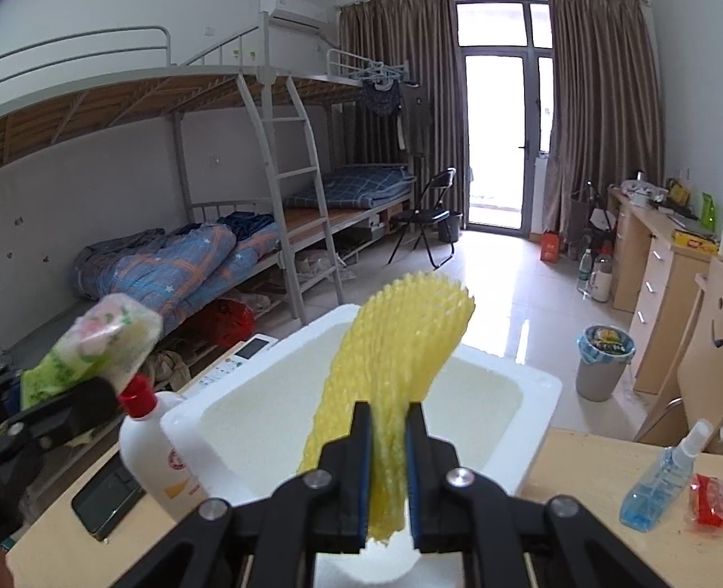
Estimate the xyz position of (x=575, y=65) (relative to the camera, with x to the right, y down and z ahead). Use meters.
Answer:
(1.866, -2.147, 2.151)

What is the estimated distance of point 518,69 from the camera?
2613mm

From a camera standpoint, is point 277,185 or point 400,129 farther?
point 400,129

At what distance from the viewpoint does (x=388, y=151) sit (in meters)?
3.484

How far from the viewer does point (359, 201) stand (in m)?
2.799

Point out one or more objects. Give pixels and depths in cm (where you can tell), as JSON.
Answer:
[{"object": "white foam box", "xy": [521, 390], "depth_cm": 17.2}, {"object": "red packet", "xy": [714, 502]}]

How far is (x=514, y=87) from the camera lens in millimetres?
2727

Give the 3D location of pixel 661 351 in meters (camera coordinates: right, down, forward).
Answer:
(1.312, 0.221, 1.064)

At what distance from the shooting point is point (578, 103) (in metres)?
2.293

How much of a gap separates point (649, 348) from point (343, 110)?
3.678 meters

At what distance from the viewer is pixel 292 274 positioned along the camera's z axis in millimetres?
1725

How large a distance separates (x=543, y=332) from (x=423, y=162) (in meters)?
2.254

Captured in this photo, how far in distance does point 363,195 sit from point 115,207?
1.982 meters

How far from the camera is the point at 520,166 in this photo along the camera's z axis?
304.6 cm

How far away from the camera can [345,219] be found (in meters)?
2.521

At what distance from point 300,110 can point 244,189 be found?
1.232 metres

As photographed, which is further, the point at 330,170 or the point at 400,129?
the point at 330,170

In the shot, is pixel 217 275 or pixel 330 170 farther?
pixel 330 170
